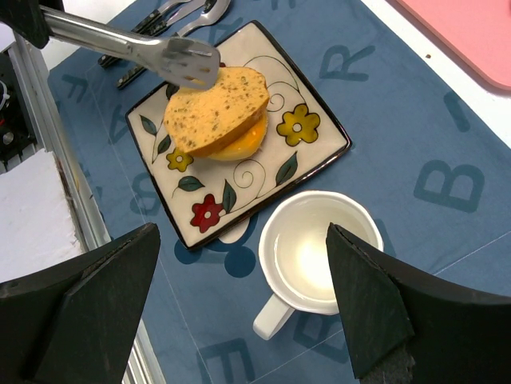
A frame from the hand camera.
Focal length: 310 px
**Question:** longest dimension the bread at pixel [203, 120]
Reply in plain English.
**Answer:** Around 10.7 centimeters long.

**Question:** Teleop here, how wide is the bread at pixel [203, 120] so I can set the jaws? Reply in plain English.
**Answer:** Around 6.1 centimeters, I'd say.

**Question:** Which lies at a shorter distance from the camera: the plate at pixel [208, 195] or the white mug at pixel [293, 258]? Reply in plain English.
**Answer:** The white mug is closer to the camera.

**Question:** Give the depth of the bread at pixel [203, 120] relative to the camera. Reply in plain English.
**Answer:** It's roughly 30.9 centimeters from the lens.

